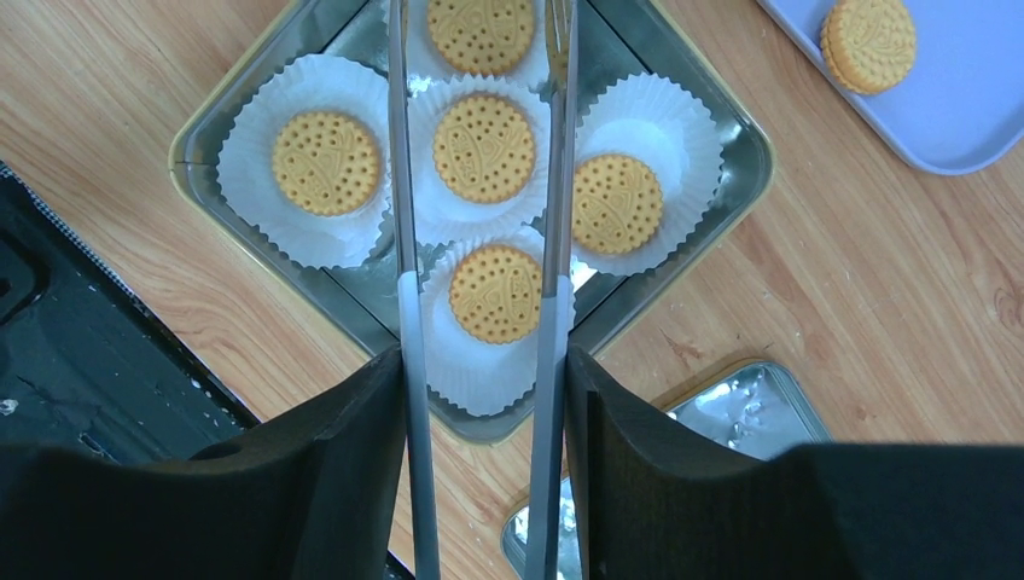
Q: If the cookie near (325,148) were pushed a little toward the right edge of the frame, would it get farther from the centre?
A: No
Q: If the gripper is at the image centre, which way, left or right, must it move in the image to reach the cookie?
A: Left
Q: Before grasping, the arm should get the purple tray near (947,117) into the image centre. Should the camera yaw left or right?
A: Right
